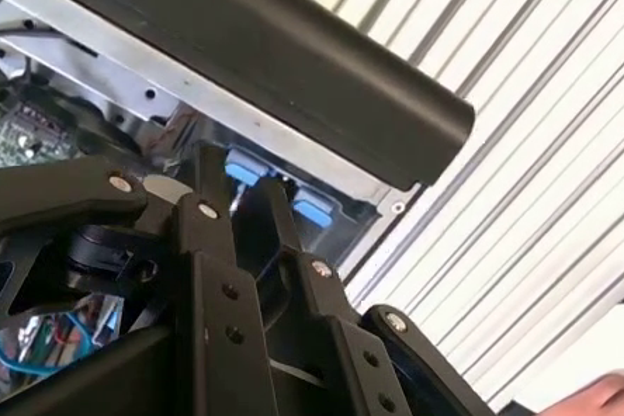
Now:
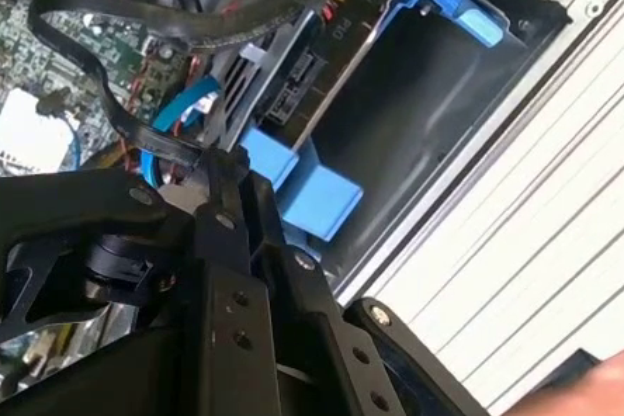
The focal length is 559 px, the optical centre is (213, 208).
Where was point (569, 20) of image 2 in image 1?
[380, 214]
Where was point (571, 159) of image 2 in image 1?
[470, 253]
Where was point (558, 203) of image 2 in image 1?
[462, 290]
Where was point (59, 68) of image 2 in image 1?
out of view
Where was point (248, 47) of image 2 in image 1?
hidden
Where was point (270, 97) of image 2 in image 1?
hidden
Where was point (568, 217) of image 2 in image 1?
[472, 302]
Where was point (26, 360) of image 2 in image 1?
out of view
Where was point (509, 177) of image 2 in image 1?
[415, 268]
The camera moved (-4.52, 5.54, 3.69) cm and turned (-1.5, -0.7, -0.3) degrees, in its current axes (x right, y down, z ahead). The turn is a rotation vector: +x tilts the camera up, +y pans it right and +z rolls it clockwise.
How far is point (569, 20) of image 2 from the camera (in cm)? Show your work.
In image 1: (380, 214)
Lens distortion: small
With the camera's turn undone = (380, 214) rotated by (1.5, 0.7, 0.3) degrees = (387, 200)
Parallax in x = 387 − 569 = -182 px
Pixels from centre = 387 − 213 = 174 px
Depth = (focal length × move right − pixels from centre × move ahead) / parallax = (559 × (-4.52) − 174 × 3.69) / (-182) = (-2526.68 − 642.06) / (-182) = -3168.74 / (-182) = 17.4 cm
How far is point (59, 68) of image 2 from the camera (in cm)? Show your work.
In image 1: out of view, so can't triangulate
Depth by eye ≈ 33.0 cm
